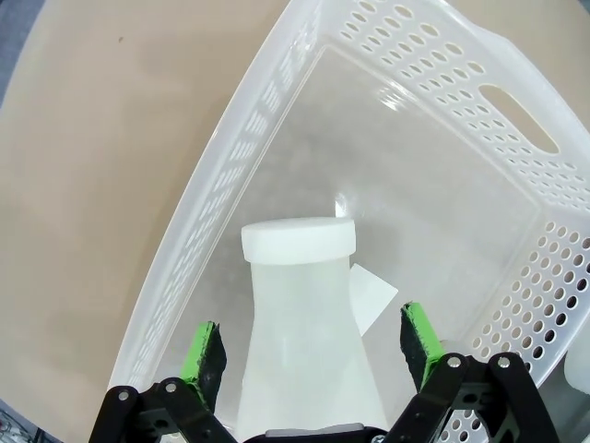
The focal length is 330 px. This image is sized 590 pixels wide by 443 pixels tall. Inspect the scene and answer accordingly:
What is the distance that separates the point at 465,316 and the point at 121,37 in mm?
281

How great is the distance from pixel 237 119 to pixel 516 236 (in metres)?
0.198

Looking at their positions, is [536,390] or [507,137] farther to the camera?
[507,137]

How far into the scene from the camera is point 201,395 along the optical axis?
0.100m

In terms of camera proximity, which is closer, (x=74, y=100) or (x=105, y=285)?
(x=74, y=100)

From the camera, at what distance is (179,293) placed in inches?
7.05

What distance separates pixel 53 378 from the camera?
210 mm

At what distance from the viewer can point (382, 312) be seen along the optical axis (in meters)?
0.201

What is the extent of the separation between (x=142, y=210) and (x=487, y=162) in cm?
20.6

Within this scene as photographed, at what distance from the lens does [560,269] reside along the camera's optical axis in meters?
0.162

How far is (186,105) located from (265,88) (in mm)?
82

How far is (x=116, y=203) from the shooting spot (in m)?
0.175

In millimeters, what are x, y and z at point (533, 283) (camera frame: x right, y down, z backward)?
(157, 38, -177)

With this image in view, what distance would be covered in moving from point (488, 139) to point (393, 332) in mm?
134

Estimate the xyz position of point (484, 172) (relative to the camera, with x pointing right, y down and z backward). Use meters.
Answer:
(0.116, -0.033, -0.180)

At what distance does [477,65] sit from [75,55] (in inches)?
8.23

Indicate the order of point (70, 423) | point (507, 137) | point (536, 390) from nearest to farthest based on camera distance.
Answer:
point (536, 390) → point (507, 137) → point (70, 423)

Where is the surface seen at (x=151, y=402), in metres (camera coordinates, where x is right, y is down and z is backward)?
(-0.046, 0.056, -0.089)

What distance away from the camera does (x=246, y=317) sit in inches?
7.74

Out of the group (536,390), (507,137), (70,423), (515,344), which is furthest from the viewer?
(70,423)

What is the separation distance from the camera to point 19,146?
159mm

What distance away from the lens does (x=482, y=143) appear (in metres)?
0.167

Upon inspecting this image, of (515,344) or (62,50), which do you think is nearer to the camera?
(62,50)
